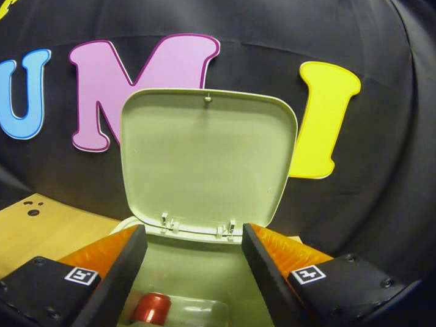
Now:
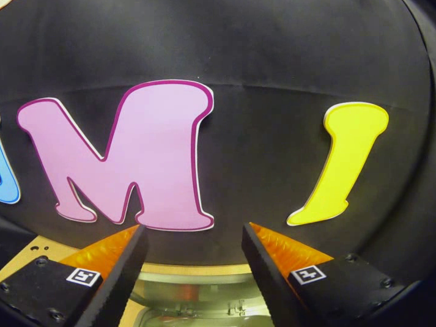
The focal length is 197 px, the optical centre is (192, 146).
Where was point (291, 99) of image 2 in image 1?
[273, 54]
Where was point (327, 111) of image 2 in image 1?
[301, 64]
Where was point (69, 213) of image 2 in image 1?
[84, 141]
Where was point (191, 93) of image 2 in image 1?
[205, 42]
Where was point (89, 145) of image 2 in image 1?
[125, 73]
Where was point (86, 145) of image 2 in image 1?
[123, 73]
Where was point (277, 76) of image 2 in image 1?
[263, 38]
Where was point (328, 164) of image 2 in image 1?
[308, 110]
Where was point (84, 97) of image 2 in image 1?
[131, 41]
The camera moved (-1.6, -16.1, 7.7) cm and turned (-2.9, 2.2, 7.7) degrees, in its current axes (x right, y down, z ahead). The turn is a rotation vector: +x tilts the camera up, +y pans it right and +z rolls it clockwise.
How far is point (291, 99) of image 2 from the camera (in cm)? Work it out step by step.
Match in image 1: (273, 54)
Lens distortion: too large to triangulate
Estimated depth ≈ 22.7 cm
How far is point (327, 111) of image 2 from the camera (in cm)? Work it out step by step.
Match in image 1: (301, 64)
Lens distortion: too large to triangulate
Estimated depth ≈ 22.5 cm
